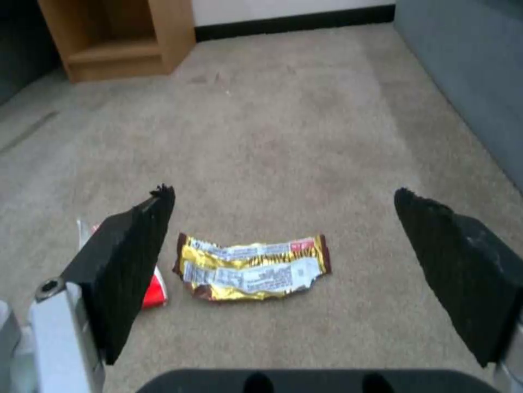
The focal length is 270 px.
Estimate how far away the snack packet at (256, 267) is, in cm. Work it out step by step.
Real size ≈ 20.5 cm
Edge pixels: (174, 267), (330, 268)
Size in the image = √((330 − 174)² + (268 − 267)²) = 156 px
Depth = focal length × real size ÷ size in the image = 270 × 20.5 ÷ 156 = 35.5 cm
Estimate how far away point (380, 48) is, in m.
0.895
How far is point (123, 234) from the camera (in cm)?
8.2
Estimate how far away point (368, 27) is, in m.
1.073
